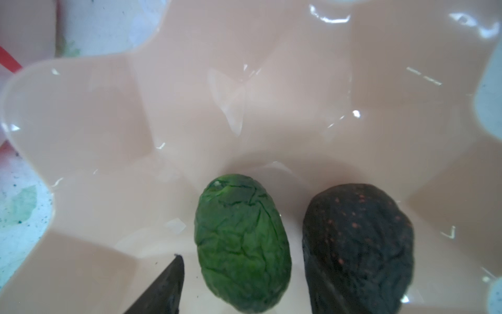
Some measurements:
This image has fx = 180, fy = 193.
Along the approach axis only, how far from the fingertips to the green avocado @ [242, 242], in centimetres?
0.6 cm.

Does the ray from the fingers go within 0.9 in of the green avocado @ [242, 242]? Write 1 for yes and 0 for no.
1

